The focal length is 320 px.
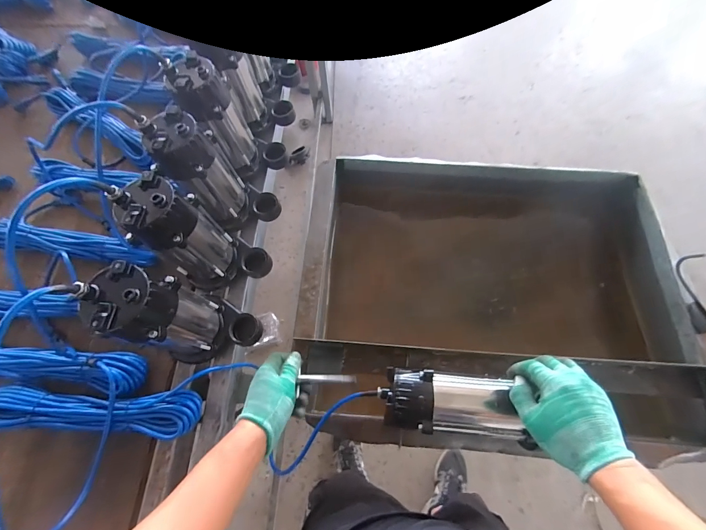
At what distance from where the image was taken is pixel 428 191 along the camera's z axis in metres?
0.83

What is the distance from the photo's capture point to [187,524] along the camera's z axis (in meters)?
0.31

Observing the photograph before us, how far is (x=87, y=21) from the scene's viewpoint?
3.022 feet

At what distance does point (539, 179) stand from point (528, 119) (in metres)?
1.26

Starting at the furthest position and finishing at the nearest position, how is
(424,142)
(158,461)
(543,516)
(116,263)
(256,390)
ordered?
(424,142)
(543,516)
(158,461)
(256,390)
(116,263)

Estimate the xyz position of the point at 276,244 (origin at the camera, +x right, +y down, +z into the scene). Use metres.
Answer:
(-0.357, -0.094, 1.493)

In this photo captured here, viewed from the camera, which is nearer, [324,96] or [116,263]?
[116,263]

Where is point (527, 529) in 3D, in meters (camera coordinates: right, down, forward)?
(0.591, 0.897, 1.084)

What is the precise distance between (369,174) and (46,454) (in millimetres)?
850

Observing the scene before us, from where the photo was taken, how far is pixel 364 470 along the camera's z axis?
111.6cm

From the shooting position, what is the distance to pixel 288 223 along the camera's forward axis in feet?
5.09

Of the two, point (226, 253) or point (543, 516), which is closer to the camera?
point (226, 253)

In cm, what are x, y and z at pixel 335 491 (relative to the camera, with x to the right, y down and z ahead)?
(-3.5, 45.8, 64.8)

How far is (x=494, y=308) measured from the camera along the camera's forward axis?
2.587 feet

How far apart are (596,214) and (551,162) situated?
1096 mm

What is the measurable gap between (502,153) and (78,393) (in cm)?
186.4

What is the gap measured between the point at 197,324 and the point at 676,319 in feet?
2.92

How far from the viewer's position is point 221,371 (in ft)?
1.87

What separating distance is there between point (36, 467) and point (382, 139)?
5.751 ft

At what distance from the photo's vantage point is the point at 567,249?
28.93 inches

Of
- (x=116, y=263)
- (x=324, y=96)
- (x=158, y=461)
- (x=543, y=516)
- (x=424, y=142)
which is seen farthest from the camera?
(x=424, y=142)

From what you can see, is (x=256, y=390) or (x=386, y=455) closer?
(x=256, y=390)

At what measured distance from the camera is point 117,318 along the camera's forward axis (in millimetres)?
386
